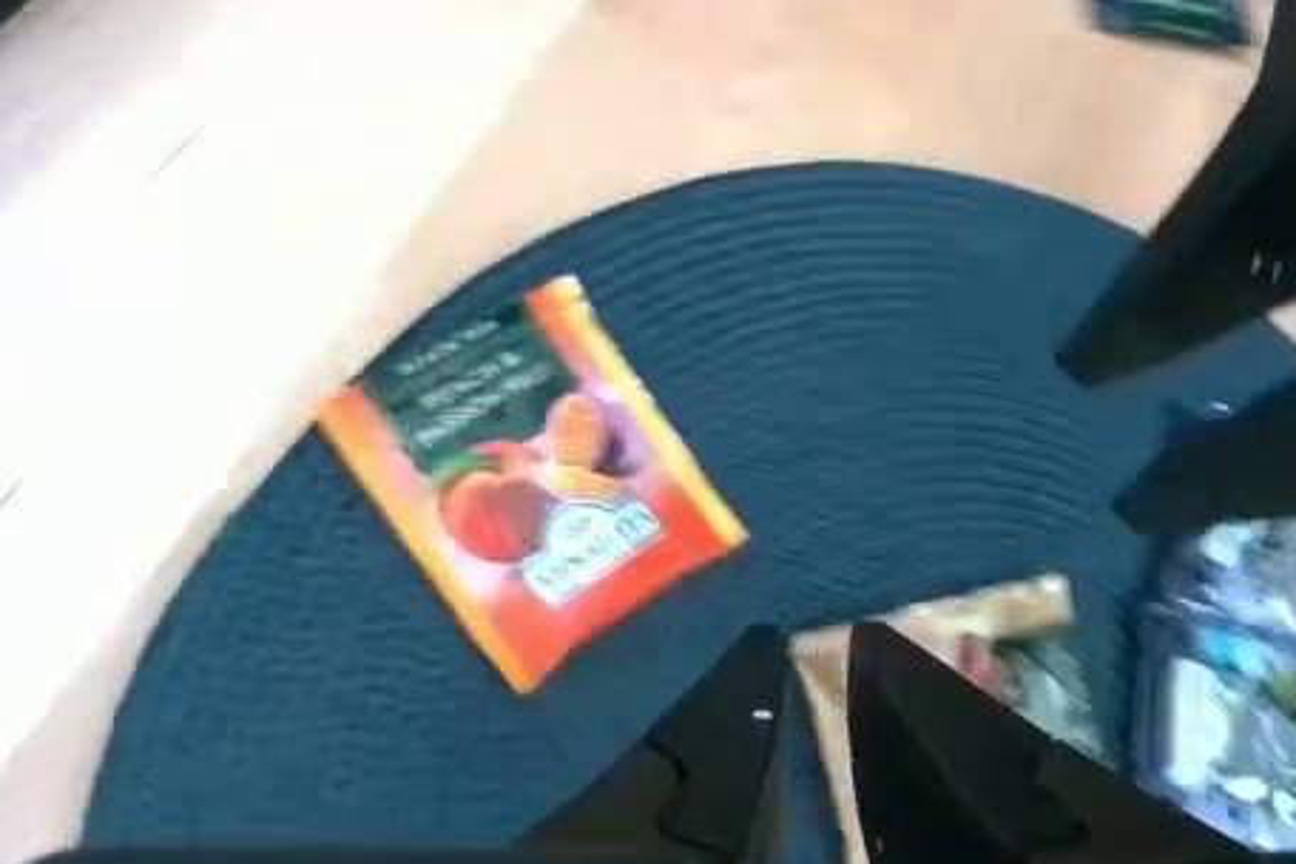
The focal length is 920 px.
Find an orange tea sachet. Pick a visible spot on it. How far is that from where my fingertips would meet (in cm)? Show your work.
Where the fingertips would meet: pixel (821, 670), depth: about 11.0 cm
Orange tea sachet: pixel (504, 439), depth: about 21.3 cm
Ahead = object depth - fingertip depth = 21.3 - 11.0 = 10.3 cm
Right of the fingertips: about -6.4 cm
Down from the fingertips: about -3.5 cm
Straight-line distance = sqrt(ahead^2 + right^2 + down^2) = sqrt(10.3^2 + (-6.4)^2 + (-3.5)^2) = 12.6 cm
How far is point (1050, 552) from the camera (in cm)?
24.3
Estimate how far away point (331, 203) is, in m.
0.22
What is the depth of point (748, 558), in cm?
22.1
